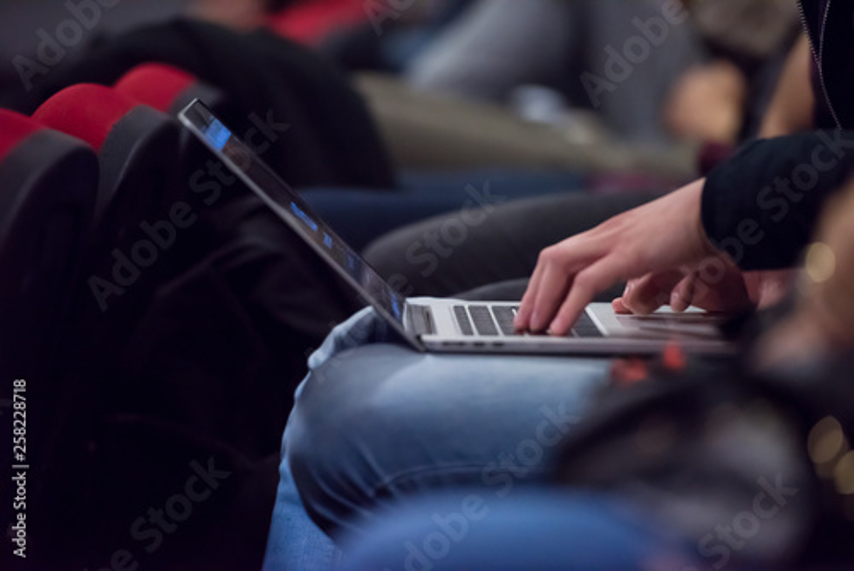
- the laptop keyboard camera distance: 1.23 meters.
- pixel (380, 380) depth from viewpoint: 1.12 meters.
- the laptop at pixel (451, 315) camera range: 1.26 meters.
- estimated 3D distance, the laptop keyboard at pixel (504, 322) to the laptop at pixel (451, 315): 0.05 meters.
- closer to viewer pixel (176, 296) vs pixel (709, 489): Pixel (709, 489).
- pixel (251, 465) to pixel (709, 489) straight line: 0.45 meters.
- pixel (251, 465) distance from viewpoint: 1.31 meters.
